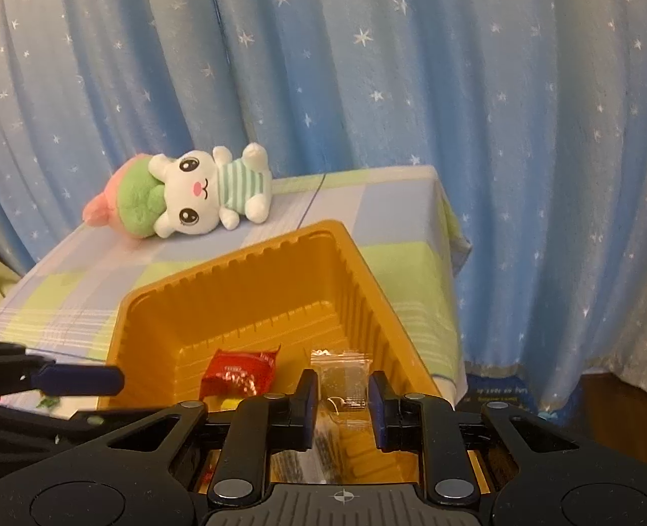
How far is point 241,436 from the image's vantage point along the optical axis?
7.4cm

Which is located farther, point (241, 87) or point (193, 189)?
point (241, 87)

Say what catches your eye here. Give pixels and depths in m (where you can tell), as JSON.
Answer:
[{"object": "tray", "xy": [243, 283], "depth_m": 0.331}, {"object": "clear pack", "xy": [341, 374]}]

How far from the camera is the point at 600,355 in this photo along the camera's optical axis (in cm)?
87.7

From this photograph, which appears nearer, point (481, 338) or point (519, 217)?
point (519, 217)

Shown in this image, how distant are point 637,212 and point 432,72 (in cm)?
52.8

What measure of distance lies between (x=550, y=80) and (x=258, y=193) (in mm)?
526

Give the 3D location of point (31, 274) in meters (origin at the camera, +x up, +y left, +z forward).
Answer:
(-0.012, 0.625, 0.632)

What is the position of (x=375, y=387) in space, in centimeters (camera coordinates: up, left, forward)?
(-4.0, -1.7, 11.5)

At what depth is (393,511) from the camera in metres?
0.05

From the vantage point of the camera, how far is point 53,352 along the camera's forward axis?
0.40 meters

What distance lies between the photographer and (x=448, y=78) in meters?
0.56

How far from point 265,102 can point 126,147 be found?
1.227 feet

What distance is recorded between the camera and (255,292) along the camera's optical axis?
335 millimetres

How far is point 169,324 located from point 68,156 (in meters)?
0.80

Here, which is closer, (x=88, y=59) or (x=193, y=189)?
(x=193, y=189)

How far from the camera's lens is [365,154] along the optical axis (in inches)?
25.34

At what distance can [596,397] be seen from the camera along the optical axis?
2.822 ft
